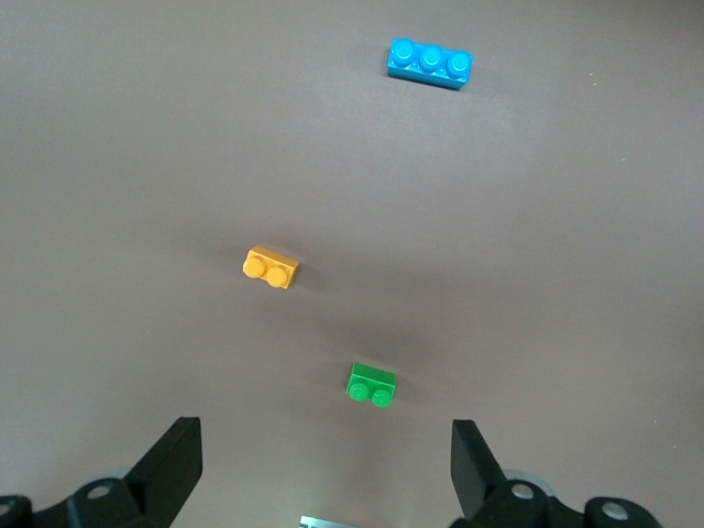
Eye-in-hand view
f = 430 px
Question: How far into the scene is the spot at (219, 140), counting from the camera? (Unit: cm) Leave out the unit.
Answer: 55.1

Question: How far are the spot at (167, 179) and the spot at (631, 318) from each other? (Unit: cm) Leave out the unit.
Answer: 66.2

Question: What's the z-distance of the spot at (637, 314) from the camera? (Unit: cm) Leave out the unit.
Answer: 58.6

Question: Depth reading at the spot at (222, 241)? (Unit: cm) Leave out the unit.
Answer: 58.2

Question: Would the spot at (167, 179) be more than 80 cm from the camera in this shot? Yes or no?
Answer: no

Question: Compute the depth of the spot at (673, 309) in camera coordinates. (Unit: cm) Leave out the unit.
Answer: 58.3

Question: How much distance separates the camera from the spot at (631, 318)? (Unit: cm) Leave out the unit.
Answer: 58.8

